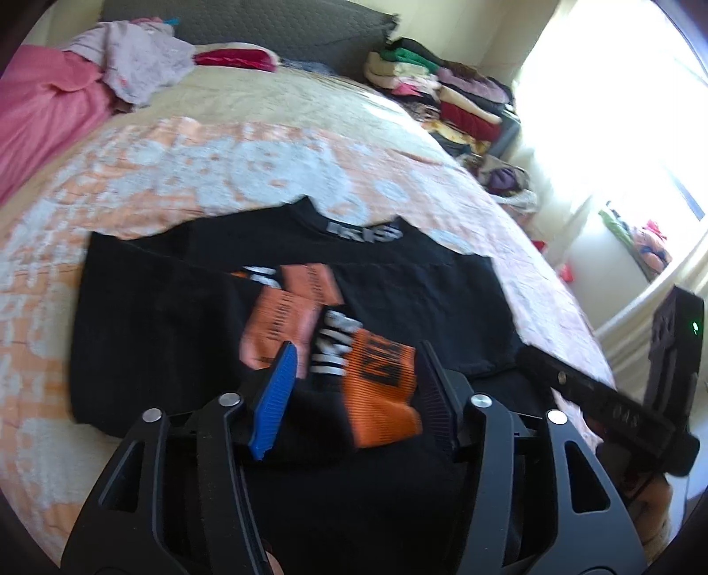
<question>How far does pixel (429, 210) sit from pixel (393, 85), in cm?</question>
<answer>133.4</answer>
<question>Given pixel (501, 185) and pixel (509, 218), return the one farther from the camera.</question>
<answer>pixel (501, 185)</answer>
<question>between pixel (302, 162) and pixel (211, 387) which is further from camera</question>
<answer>pixel (302, 162)</answer>
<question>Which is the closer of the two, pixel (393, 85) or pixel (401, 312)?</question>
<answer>pixel (401, 312)</answer>
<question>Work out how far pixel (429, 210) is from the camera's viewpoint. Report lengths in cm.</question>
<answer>44.5</answer>
